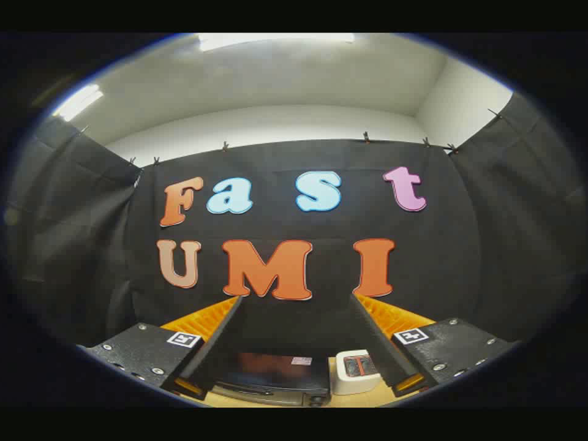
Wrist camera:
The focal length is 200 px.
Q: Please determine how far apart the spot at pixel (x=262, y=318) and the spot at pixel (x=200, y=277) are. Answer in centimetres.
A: 32.2 centimetres
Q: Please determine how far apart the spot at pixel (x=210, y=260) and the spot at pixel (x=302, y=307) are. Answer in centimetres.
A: 42.7 centimetres
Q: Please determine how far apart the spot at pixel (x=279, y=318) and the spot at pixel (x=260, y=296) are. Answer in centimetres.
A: 12.2 centimetres
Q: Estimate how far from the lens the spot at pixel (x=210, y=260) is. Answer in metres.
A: 0.763 metres
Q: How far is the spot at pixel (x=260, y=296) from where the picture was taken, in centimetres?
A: 68.8 centimetres
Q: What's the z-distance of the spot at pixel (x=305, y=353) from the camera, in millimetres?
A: 594 millimetres
